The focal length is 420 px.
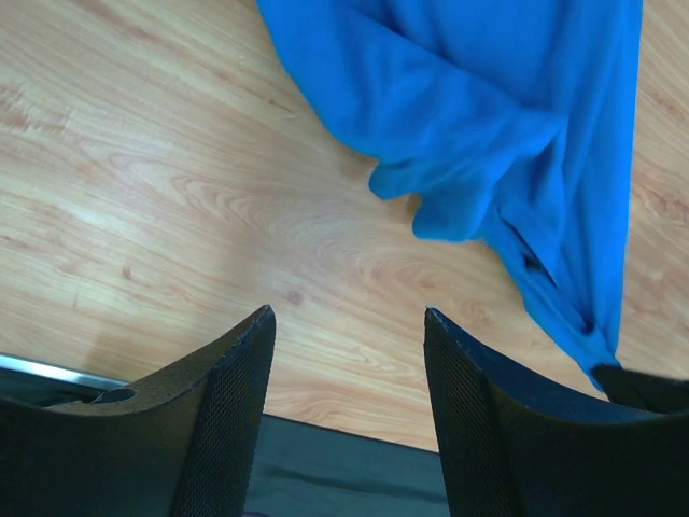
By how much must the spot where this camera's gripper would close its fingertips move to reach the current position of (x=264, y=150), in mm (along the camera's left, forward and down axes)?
(65, 170, -105)

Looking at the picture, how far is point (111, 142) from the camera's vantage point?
28.6cm

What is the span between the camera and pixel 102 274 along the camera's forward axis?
310mm

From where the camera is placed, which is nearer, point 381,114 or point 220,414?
point 220,414

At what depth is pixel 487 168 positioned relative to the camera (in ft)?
1.02

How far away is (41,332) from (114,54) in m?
0.21

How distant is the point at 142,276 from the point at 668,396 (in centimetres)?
42.9

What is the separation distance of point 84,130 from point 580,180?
15.31 inches

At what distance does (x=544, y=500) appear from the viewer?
0.06m

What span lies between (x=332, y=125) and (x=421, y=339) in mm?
228

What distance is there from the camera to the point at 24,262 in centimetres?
29.2

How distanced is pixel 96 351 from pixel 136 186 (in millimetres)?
135

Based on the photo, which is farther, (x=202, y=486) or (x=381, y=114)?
(x=381, y=114)

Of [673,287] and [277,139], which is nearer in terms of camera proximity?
[277,139]

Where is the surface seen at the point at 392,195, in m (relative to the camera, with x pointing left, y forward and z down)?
(-0.033, 0.343, -0.054)

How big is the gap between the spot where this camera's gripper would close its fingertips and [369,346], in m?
0.26

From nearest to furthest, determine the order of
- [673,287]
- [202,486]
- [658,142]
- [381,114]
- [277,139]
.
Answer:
1. [202,486]
2. [381,114]
3. [277,139]
4. [658,142]
5. [673,287]

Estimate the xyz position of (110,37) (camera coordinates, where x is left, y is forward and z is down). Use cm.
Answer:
(15.6, 26.8, -14.5)

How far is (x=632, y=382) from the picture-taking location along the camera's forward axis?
1.195 ft

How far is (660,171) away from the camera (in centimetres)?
45.0

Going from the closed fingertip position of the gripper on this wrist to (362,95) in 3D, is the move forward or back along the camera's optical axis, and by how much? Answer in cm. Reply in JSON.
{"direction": "forward", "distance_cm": 14.3}

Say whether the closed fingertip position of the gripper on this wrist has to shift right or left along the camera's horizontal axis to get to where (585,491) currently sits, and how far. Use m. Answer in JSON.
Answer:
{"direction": "right", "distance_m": 0.031}

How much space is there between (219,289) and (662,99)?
46.9 cm

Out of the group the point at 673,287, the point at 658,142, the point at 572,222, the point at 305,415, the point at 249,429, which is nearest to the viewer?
the point at 249,429

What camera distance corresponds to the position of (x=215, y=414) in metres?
0.09

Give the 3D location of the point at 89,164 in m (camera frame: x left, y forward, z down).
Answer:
(0.181, 0.286, -0.067)

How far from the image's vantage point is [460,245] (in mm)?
400
